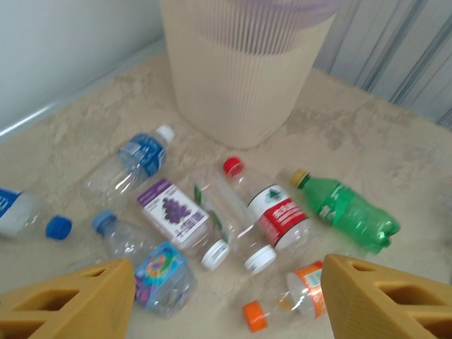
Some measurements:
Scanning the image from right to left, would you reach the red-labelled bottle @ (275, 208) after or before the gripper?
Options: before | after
before
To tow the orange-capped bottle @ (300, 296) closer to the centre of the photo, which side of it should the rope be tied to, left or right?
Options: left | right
left
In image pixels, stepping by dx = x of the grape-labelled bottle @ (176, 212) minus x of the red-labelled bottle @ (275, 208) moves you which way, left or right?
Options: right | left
left
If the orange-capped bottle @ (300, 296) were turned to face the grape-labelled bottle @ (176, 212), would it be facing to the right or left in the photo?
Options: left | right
left
